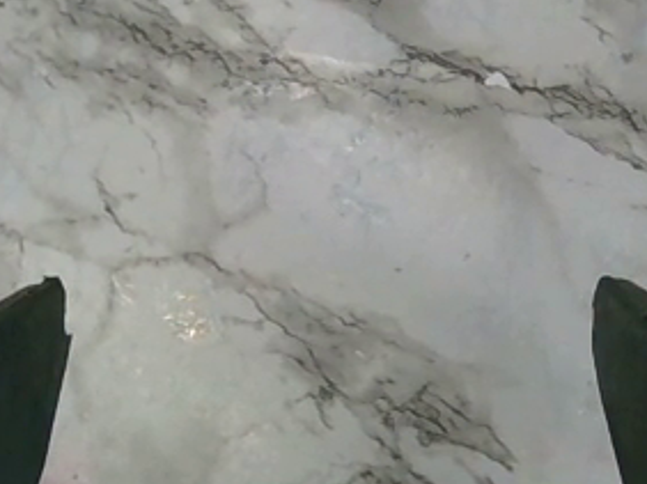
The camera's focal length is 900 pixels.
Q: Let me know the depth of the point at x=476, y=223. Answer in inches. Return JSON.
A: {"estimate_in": 12.1}
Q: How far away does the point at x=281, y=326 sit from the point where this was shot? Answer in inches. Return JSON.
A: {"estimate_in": 12.7}
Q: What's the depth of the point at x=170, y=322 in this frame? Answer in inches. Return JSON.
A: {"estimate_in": 13.1}
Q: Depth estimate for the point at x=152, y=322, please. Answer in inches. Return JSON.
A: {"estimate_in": 13.2}
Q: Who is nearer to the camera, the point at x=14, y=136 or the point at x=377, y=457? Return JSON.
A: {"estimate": "point at x=377, y=457"}
